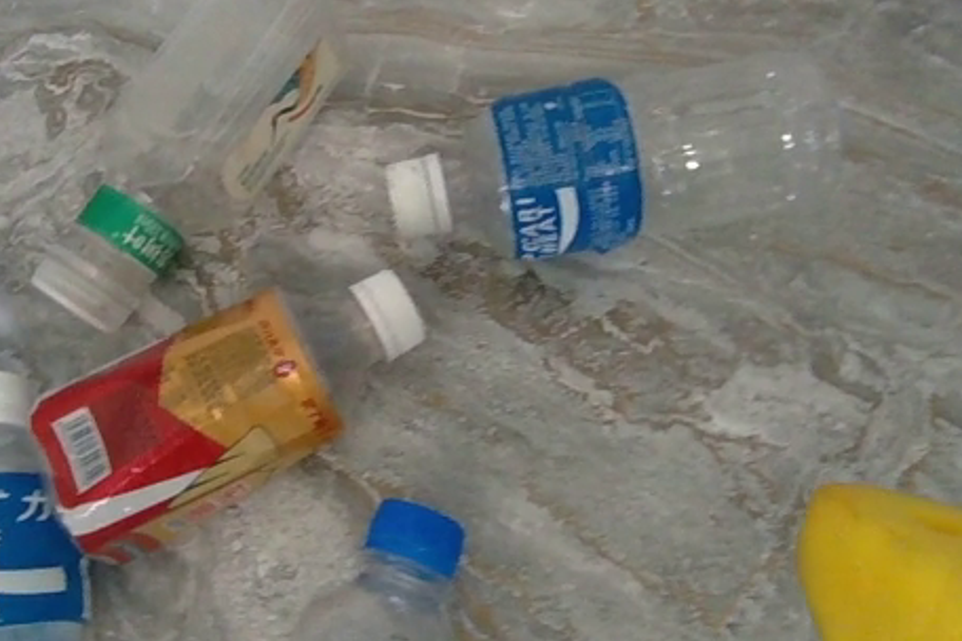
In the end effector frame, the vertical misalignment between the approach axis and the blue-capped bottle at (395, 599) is 134 mm down.
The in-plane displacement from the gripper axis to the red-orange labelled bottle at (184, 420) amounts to 64 mm to the left and 95 mm down.
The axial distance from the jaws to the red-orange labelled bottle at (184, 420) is 138 mm.
